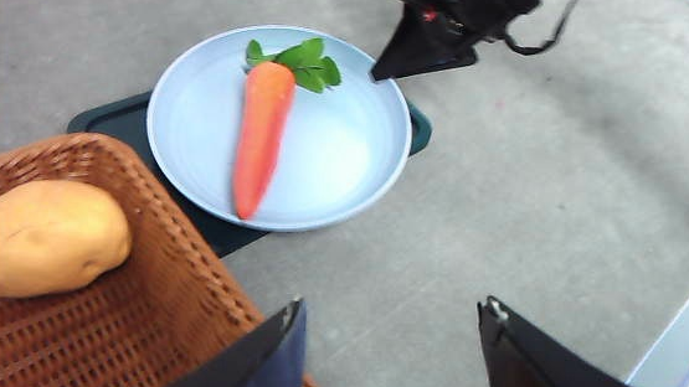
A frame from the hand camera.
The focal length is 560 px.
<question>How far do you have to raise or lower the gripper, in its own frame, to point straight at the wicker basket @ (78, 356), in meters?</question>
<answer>It's 0.12 meters down.</answer>
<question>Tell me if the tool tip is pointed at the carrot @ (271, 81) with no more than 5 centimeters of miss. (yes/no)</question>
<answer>no</answer>
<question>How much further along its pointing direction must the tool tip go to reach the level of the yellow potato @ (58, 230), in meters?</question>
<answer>0.17 meters or so.</answer>
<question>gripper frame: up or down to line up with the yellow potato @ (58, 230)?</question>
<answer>The gripper should go down.</answer>
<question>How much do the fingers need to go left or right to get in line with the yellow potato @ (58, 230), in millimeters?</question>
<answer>Close to 185 millimeters left.</answer>
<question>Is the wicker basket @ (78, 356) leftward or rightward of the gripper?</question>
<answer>My answer: left.</answer>
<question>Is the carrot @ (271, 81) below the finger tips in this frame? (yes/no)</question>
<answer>No.</answer>
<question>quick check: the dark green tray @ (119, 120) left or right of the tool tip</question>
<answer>It's left for the dark green tray @ (119, 120).</answer>
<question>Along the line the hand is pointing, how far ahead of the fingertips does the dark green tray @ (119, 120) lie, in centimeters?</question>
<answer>It's 33 centimeters.</answer>
